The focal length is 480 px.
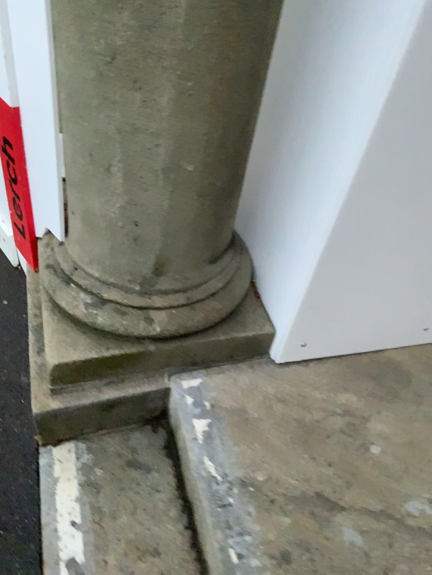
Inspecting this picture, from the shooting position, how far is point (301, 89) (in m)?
1.02

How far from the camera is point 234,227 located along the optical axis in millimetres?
1411

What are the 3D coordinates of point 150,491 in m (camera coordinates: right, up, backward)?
(-0.16, -0.51, -1.15)

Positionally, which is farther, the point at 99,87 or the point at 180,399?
the point at 180,399

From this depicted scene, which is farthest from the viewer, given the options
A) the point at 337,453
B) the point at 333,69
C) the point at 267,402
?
the point at 267,402

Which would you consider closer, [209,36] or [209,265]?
[209,36]

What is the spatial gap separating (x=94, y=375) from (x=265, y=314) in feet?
1.53

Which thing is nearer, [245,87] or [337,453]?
[245,87]

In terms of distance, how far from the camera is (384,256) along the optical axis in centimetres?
107

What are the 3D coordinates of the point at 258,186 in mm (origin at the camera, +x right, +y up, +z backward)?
(116, 254, -1270)

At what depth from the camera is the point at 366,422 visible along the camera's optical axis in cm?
120

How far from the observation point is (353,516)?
103cm

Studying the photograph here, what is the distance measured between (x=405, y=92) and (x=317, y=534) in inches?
34.3

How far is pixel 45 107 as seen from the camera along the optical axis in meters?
0.99

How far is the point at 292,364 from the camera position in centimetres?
128

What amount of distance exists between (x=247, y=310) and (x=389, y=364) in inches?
17.3

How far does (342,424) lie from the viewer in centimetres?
118

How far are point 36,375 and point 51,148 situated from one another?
53cm

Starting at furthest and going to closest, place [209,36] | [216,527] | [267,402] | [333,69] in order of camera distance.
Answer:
[267,402] → [216,527] → [333,69] → [209,36]

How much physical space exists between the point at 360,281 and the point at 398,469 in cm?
45

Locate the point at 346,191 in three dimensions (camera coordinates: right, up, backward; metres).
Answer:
(0.25, 0.17, -0.91)

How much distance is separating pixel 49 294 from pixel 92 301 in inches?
5.2

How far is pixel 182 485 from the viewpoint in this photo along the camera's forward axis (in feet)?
3.82
